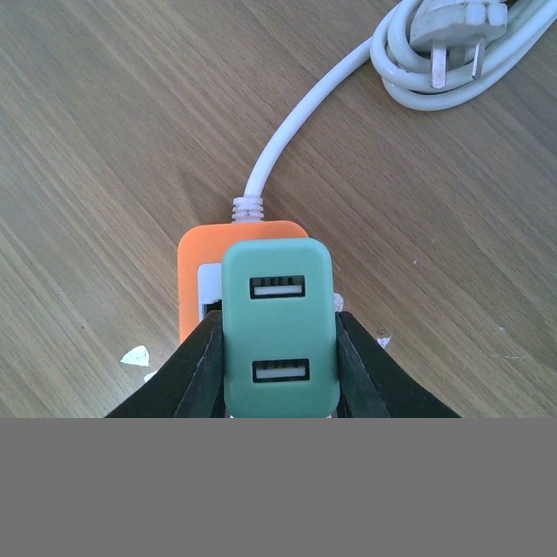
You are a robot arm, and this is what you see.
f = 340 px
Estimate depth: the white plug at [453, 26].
It's roughly 0.126 meters from the lens.
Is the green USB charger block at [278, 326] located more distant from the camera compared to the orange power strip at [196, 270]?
No.
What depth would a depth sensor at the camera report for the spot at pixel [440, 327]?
Roughly 0.145 meters.
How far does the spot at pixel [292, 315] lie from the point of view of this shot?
Somewhere near 0.076 meters.
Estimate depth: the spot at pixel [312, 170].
Approximately 0.157 meters.
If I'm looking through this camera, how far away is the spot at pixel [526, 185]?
The spot at pixel [526, 185] sits about 0.151 meters away.
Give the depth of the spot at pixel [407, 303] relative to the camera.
Around 0.147 meters.
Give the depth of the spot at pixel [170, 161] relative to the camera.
Its depth is about 0.161 meters.
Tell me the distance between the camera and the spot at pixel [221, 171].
Maybe 0.159 meters.
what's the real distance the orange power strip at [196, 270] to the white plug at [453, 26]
They're about 0.130 meters apart.
